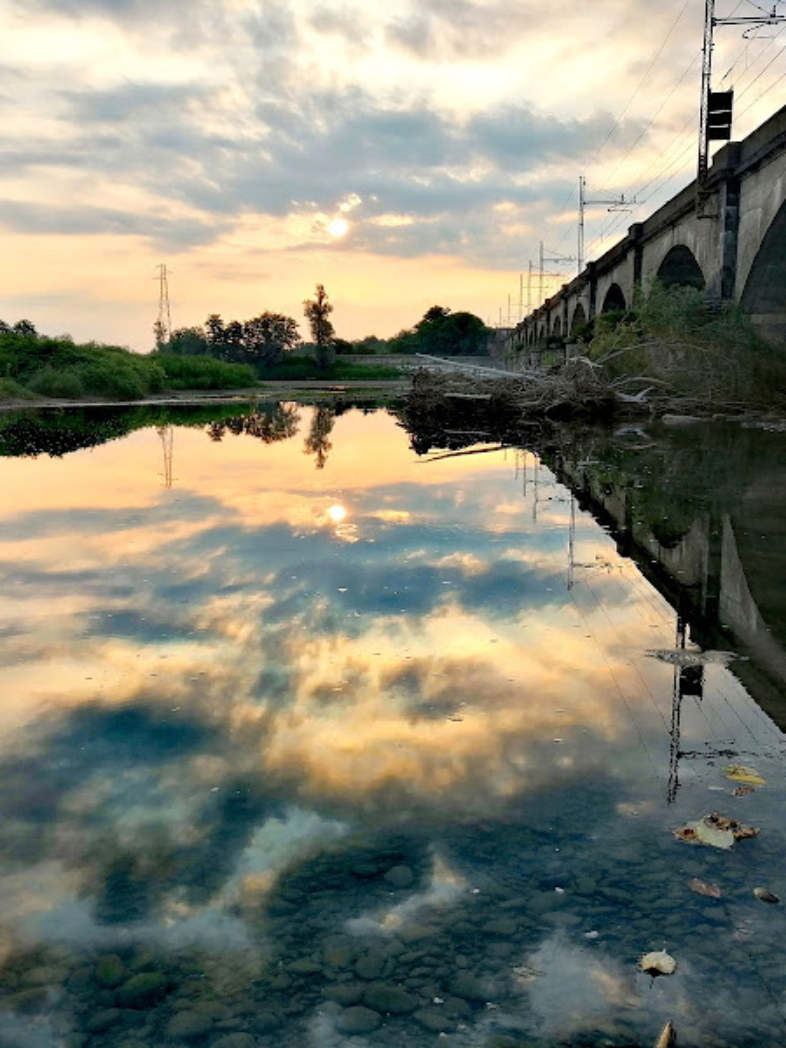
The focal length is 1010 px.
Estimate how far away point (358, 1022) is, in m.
2.541
